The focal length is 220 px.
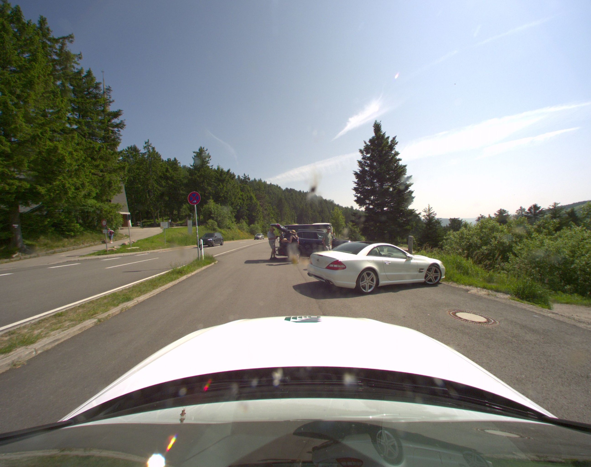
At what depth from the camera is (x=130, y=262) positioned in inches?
470

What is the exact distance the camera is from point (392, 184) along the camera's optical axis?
19.2 meters

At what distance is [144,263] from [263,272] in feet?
23.7

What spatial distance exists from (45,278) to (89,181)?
20.4 m

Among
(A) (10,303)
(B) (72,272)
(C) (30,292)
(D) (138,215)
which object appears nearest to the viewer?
(A) (10,303)

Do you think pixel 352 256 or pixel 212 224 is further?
pixel 212 224

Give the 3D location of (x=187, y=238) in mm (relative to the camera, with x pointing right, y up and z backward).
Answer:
(-16033, -848, -31573)

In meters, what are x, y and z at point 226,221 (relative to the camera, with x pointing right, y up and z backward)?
(-17.73, 2.46, -53.61)

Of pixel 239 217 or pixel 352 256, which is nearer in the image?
pixel 352 256

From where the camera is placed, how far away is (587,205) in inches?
458

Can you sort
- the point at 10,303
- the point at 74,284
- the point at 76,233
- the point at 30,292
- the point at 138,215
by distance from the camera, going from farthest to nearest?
the point at 138,215 → the point at 76,233 → the point at 74,284 → the point at 30,292 → the point at 10,303

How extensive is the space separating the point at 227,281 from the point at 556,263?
1465cm

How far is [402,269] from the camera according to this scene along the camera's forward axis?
20.2ft

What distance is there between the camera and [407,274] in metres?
6.22

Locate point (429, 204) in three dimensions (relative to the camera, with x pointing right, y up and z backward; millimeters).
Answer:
(16366, 3483, -27870)

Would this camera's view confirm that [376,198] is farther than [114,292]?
Yes

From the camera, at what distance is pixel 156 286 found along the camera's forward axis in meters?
6.08

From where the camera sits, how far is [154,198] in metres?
56.8

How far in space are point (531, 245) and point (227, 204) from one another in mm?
57178

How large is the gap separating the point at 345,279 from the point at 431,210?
27882mm

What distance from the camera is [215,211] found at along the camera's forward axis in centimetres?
4937

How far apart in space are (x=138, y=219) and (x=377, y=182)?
7230cm

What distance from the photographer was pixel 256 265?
32.4 feet
